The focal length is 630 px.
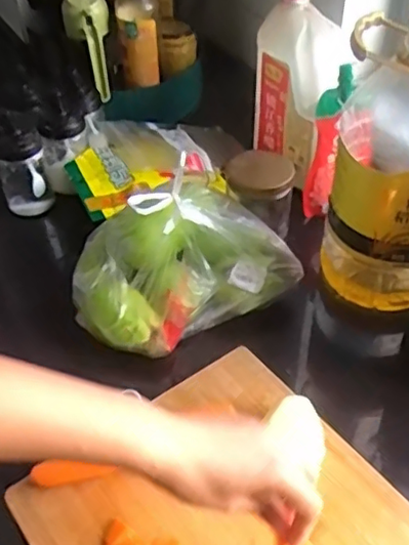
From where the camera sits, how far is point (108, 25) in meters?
0.901

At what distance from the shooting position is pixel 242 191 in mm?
776

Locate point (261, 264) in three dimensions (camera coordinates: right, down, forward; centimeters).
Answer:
(6.5, -0.9, 70.5)

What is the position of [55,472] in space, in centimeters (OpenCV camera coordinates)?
(-12.8, 17.3, 54.7)

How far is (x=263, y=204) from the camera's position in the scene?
2.533 feet

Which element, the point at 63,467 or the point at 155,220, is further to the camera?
the point at 155,220

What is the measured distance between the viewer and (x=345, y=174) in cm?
67.0

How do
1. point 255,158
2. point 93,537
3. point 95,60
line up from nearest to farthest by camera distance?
point 93,537, point 255,158, point 95,60

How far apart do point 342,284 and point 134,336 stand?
25.8 cm

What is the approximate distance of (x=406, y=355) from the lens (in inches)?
27.44

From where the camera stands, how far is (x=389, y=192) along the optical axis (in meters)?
0.628

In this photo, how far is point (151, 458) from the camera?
1.256ft

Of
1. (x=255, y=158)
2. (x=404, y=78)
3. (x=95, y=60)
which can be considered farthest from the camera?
(x=95, y=60)

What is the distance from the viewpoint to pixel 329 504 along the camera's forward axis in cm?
52.2

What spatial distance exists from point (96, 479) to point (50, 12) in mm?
670

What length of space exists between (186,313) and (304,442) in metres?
0.180

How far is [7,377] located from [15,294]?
2.349 ft

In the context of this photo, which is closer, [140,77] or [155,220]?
[155,220]

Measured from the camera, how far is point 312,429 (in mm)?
553

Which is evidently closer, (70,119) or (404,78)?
(404,78)

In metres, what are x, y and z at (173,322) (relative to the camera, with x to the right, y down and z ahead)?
(-0.031, 0.051, 0.643)

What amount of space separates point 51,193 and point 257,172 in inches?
11.26

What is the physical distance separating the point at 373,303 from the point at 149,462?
416mm
